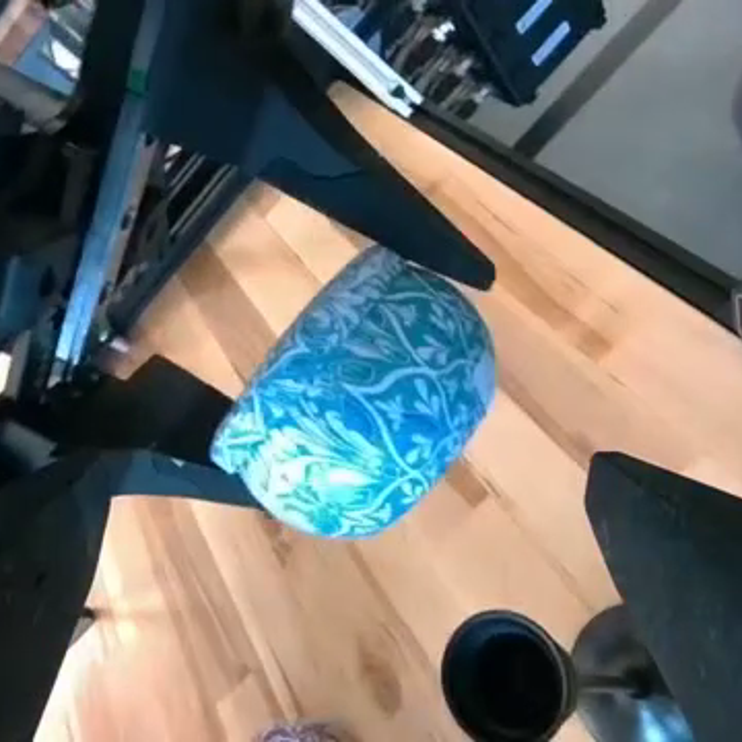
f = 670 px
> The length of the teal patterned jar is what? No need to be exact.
Approximately 2 inches.
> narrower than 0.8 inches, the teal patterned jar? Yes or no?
No.
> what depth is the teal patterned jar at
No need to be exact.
Around 5 inches.
